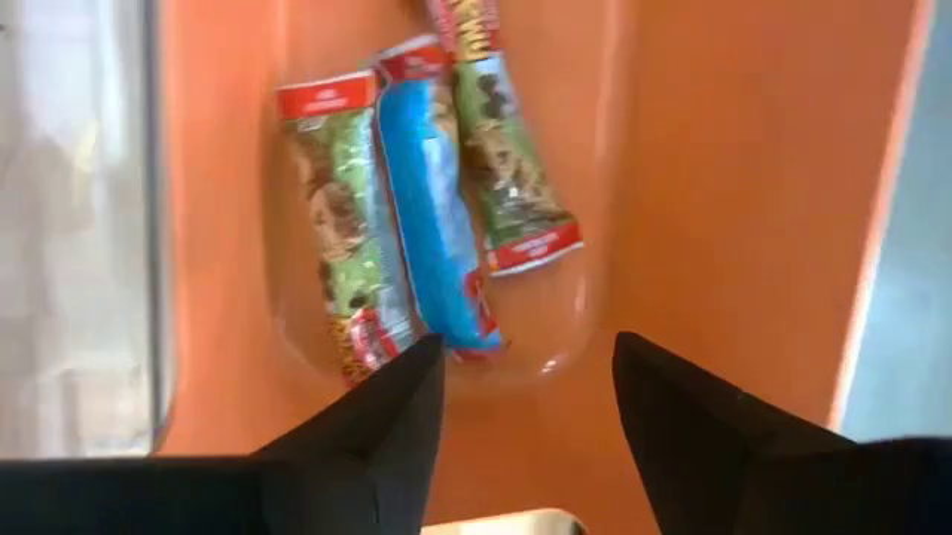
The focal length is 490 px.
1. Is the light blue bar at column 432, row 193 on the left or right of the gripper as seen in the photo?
The light blue bar at column 432, row 193? left.
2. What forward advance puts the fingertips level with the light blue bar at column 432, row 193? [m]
Still 0.098 m.
